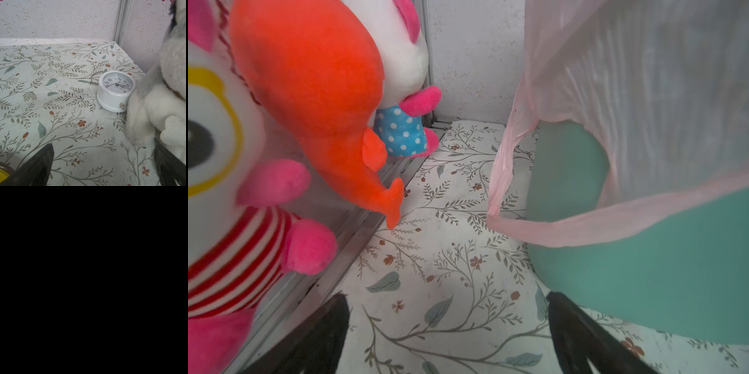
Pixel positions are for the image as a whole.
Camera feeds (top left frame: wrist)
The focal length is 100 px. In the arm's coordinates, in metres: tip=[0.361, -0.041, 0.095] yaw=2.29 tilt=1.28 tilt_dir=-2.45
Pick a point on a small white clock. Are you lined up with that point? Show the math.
Small white clock: pixel (115, 92)
Where the gripper would land if it went straight down: (98, 173)
Gap right in the image ~ 0.025 m
Gap up in the image ~ 0.119 m
Image right, in the arm's axes = (cos(yaw), sin(yaw)) = (cos(2.29), sin(2.29)) = (-0.659, 0.752)
Image up, in the arm's axes = (-sin(yaw), cos(yaw)) = (-0.752, -0.659)
Move = gap right * image right + gap up * image up = 0.025 * (-0.659, 0.752) + 0.119 * (-0.752, -0.659) = (-0.106, -0.060) m
New position = tip + move = (0.361, -0.041) + (-0.106, -0.060) = (0.255, -0.101) m
Length of the move = sqrt((-0.106)**2 + (-0.060)**2) = 0.122 m
Lined up (within 0.02 m)? 0.122 >= 0.02, so no
